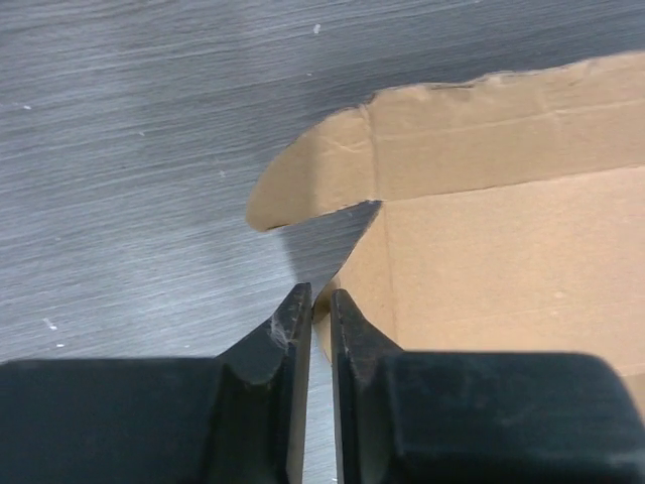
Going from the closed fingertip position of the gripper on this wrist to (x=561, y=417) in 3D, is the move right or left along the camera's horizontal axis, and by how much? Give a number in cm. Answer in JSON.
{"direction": "right", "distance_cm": 2.2}

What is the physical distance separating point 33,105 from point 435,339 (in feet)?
0.99

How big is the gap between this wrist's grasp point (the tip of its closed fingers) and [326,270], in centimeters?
15.1

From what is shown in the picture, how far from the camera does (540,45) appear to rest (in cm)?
28.0

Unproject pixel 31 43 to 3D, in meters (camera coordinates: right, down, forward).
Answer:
(-0.170, -0.117, 0.229)

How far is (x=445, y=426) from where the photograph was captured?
0.03 metres

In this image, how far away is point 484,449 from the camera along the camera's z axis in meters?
0.03

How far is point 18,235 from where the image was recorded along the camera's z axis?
0.26 meters

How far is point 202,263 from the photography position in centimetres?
28.2

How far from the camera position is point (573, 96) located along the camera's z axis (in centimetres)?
22.6

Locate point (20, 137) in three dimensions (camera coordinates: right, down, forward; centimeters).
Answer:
(-18.7, -6.5, 24.1)

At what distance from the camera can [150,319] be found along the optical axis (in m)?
0.29

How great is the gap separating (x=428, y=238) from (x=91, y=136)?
22.7 cm

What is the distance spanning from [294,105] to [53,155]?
156 millimetres

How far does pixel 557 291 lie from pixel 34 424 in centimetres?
31.6

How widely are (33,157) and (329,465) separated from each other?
33.3 cm

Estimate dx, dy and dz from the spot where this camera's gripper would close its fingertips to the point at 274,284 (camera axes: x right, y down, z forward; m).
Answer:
(-0.034, 0.014, 0.147)

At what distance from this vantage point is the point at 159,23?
23.7 cm

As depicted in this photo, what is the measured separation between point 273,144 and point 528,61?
192mm

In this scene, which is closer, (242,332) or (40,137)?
(40,137)

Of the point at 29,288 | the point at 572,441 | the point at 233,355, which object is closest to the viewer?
the point at 572,441

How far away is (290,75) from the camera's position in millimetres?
258

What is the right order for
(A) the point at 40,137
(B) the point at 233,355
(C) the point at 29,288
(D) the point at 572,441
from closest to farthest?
(D) the point at 572,441, (B) the point at 233,355, (A) the point at 40,137, (C) the point at 29,288

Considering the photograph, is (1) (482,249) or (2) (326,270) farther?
(2) (326,270)

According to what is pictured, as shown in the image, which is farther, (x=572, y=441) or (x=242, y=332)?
(x=242, y=332)

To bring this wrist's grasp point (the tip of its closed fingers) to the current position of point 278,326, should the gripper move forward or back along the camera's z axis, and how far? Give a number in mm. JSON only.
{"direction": "back", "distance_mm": 49}

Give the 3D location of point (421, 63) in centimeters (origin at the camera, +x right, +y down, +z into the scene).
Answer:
(6.8, -12.4, 27.0)
